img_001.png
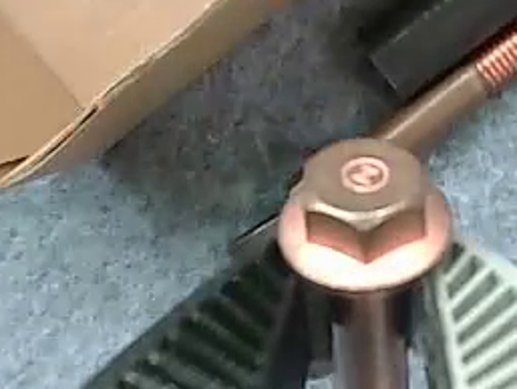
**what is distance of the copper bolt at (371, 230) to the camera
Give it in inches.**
About 4.4 in

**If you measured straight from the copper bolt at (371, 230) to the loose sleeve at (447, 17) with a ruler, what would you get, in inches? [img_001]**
About 3.1 in

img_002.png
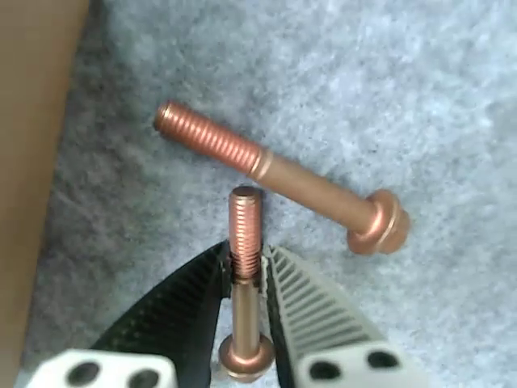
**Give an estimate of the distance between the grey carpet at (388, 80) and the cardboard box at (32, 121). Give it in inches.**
About 3.2 in

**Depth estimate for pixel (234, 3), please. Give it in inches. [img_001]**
About 6.3 in

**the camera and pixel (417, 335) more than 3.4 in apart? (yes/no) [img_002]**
Yes

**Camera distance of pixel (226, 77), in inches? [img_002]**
About 3.5 in

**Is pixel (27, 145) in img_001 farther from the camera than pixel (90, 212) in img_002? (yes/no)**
Yes

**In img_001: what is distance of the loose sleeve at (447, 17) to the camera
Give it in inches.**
About 7.0 in

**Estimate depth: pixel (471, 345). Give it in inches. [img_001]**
About 4.0 in

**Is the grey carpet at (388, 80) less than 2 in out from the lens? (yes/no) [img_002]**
No

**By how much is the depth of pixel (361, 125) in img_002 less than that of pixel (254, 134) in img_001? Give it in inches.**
4.3 in

